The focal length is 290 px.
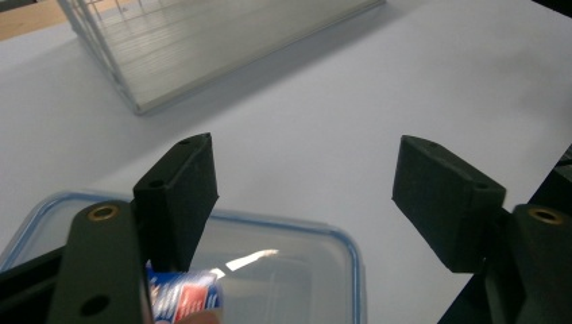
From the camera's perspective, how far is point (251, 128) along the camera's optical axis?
29.4 cm

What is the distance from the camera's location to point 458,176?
0.256ft

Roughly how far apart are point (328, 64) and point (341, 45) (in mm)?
43

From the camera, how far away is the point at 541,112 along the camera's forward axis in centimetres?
34.0

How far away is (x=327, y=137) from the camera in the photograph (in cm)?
29.6

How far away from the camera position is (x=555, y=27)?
1.448ft

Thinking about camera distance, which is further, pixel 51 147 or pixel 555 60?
pixel 555 60

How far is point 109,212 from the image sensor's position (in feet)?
0.238

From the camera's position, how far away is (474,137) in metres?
0.312

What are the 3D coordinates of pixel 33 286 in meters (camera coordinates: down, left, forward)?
(0.027, 0.055, 0.063)

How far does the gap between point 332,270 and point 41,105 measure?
0.315 meters

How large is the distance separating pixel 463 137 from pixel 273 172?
0.686 ft

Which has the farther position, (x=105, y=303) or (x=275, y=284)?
(x=275, y=284)

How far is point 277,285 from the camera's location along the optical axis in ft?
0.705

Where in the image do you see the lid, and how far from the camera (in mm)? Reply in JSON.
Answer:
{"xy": [283, 269], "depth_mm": 222}

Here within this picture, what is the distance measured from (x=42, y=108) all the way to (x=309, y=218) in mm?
279

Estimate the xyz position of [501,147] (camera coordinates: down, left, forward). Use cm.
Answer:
(-1.4, -23.0, 30.8)

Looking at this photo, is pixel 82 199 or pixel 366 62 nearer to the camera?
pixel 82 199
